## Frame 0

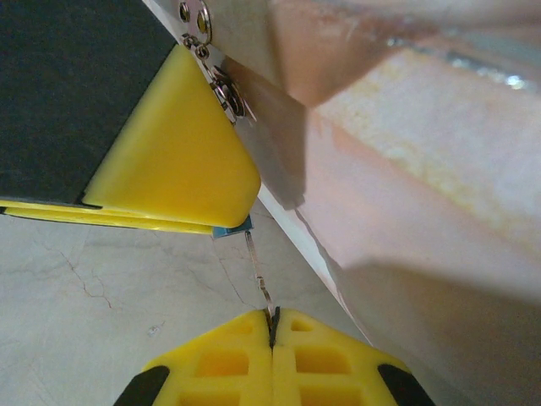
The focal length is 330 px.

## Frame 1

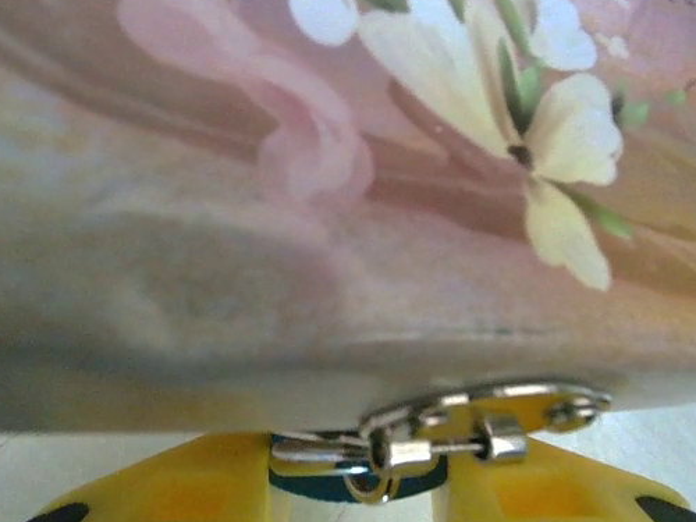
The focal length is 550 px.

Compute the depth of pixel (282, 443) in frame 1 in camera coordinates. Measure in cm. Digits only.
6.8
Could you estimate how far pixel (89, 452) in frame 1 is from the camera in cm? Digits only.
9.4
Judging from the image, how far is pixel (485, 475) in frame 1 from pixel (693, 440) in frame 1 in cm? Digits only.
13.6
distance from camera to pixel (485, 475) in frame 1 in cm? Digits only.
6.9
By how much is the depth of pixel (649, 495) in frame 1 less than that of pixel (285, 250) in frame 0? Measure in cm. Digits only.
12.0
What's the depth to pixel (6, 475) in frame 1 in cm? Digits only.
8.8
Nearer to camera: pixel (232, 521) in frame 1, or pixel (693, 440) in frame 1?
pixel (232, 521) in frame 1
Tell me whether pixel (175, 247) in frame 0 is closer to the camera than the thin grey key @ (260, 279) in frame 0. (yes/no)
no
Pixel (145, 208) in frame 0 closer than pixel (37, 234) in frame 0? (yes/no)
yes
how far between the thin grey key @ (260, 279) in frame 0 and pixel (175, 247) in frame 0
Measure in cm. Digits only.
6.7
